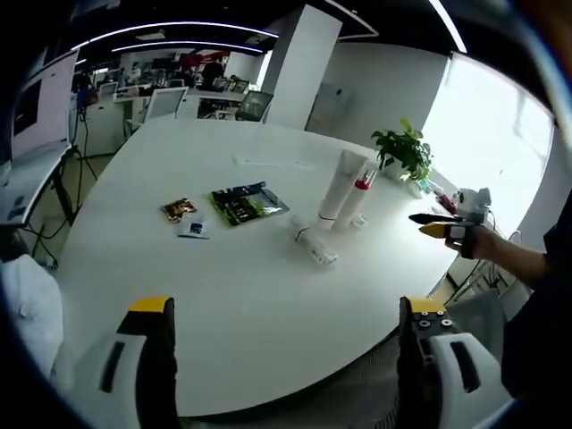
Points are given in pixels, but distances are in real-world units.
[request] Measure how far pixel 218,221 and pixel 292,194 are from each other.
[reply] 223 mm
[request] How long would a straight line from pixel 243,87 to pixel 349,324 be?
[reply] 4051 mm
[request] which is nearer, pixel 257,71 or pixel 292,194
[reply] pixel 292,194
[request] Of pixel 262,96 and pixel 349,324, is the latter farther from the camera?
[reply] no
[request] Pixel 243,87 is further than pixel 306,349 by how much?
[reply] 2863 mm
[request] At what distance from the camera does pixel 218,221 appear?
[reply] 350 mm
